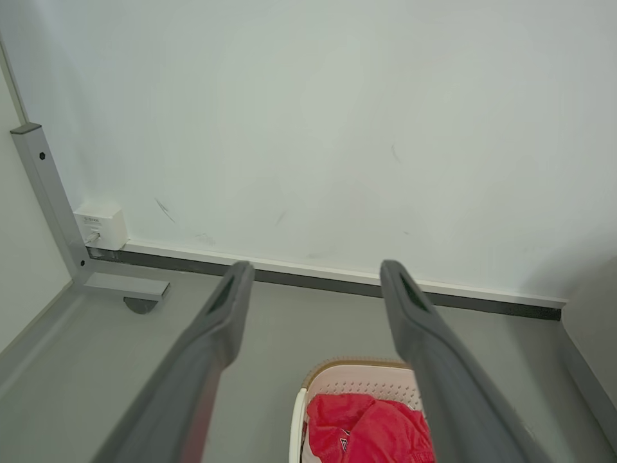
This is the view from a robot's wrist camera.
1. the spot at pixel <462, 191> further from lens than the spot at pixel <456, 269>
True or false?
False.
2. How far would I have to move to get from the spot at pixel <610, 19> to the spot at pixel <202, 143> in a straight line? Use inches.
27.4 inches.
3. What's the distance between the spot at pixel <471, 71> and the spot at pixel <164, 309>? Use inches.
29.2 inches.
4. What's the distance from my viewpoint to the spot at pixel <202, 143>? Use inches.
24.1 inches.
